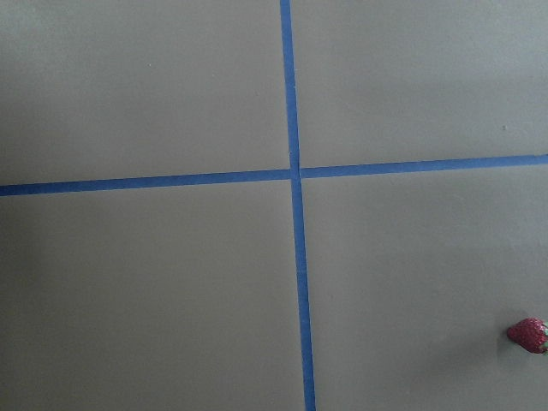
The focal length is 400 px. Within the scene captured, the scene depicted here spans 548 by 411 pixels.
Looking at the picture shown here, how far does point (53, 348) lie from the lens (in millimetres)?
371

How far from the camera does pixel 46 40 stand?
1.254 ft

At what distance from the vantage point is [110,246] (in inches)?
14.78

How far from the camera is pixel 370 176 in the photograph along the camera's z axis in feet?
1.25

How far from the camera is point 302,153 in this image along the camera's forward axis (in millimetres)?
382

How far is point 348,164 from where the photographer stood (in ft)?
1.25

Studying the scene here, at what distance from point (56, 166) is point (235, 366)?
0.832 feet

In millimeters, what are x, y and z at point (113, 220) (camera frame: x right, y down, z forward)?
(-152, 12, 376)

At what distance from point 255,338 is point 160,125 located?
0.726 ft

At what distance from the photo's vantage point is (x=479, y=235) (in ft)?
1.25

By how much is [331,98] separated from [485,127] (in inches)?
5.99

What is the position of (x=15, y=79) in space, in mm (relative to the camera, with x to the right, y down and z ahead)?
(-248, -124, 380)

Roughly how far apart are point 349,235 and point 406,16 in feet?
0.72

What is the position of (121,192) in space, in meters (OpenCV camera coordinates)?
(-0.145, -0.015, 0.378)

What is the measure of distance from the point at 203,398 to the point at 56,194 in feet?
0.78

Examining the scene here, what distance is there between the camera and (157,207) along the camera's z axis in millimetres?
378

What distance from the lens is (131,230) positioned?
14.82 inches

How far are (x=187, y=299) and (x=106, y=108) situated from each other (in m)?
0.20
